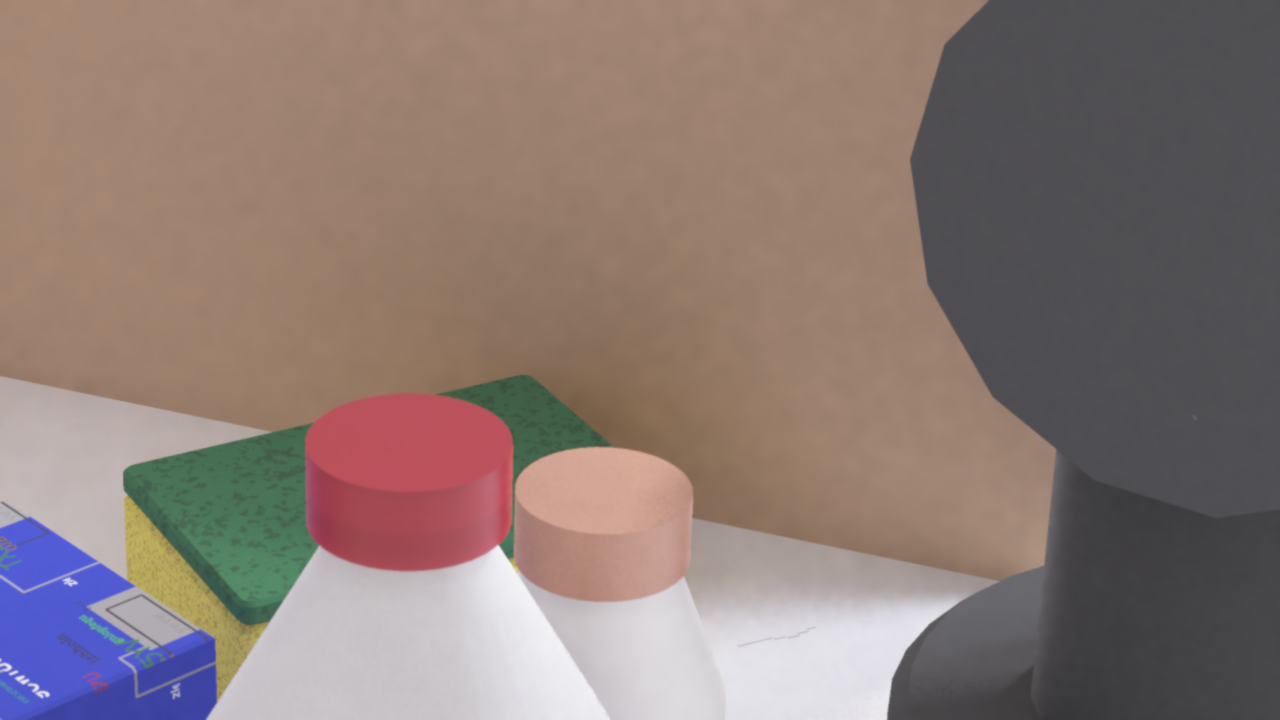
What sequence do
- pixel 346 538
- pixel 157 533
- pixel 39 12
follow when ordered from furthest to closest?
pixel 39 12 → pixel 157 533 → pixel 346 538

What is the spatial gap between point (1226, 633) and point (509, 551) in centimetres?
17.7

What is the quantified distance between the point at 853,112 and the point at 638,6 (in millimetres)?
55

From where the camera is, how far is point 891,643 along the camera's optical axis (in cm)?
75.9

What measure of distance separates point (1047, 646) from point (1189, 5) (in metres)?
0.160

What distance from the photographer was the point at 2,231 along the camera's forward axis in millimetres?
843

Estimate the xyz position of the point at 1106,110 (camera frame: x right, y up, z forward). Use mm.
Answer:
(81, 43, 569)

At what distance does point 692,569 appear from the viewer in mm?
786

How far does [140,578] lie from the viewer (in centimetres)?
75.1

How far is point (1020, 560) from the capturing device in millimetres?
782

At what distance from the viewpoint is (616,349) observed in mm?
795

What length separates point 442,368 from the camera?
2.673 ft

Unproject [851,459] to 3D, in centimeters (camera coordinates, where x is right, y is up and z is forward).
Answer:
(5.1, -2.4, 78.6)

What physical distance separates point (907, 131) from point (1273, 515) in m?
0.170

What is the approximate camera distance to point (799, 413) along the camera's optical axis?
0.785 m

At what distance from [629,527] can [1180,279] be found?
0.110m

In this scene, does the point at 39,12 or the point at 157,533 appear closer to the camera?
the point at 157,533

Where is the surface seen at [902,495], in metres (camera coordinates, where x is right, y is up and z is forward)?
(0.063, -0.032, 0.785)

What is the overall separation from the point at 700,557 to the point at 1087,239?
0.230 metres

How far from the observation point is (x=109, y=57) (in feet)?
2.656

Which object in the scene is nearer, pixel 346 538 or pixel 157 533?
pixel 346 538

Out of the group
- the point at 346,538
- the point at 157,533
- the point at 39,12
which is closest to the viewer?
the point at 346,538

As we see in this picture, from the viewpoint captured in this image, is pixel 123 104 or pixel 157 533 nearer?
pixel 157 533
